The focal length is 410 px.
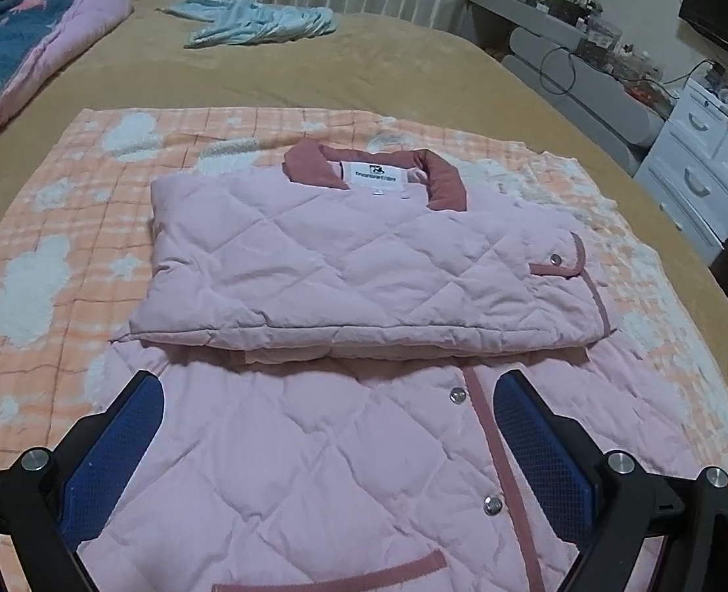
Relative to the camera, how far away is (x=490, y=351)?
34.3cm

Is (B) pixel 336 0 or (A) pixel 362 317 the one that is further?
(B) pixel 336 0

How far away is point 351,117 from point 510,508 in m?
0.603

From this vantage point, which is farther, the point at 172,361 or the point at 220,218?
the point at 220,218

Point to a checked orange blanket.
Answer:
(37,255)

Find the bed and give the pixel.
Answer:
(392,64)

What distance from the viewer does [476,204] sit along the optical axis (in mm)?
514

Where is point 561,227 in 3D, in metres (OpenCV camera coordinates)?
(0.247, -0.081, 0.455)

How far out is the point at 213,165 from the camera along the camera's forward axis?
0.488 m

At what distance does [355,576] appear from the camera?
20.3 centimetres

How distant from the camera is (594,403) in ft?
1.130

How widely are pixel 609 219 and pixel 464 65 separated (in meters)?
0.774

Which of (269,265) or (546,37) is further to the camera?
(546,37)

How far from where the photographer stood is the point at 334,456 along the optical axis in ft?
0.852

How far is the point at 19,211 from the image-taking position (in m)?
0.361

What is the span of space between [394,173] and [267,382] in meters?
0.346

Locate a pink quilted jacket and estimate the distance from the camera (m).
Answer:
(326,504), 0.234 m

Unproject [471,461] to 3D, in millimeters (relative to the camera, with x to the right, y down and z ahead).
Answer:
(82, 125, 280)

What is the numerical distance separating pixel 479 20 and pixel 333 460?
121.90 inches

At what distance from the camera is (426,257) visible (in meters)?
0.355
